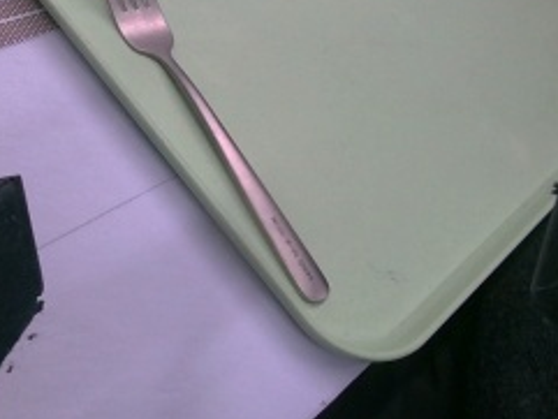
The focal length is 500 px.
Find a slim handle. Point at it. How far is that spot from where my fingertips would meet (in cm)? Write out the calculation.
Where the fingertips would meet: pixel (274, 221), depth ≈ 10.8 cm
Slim handle: pixel (304, 272), depth ≈ 20.1 cm
Forward = object depth − fingertip depth = 20.1 − 10.8 = 9.3 cm
Right of the fingertips ≈ 1.6 cm
Down from the fingertips ≈ 1.6 cm
Total distance = √(forward² + right² + down²) = √(9.3² + 1.6² + 1.6²) = 9.6 cm
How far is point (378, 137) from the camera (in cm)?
24.7
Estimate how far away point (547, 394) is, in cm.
22.8
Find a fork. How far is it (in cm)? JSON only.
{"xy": [142, 21], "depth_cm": 23.4}
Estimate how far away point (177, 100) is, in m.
0.221
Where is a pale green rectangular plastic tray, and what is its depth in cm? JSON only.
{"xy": [420, 89], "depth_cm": 27.1}
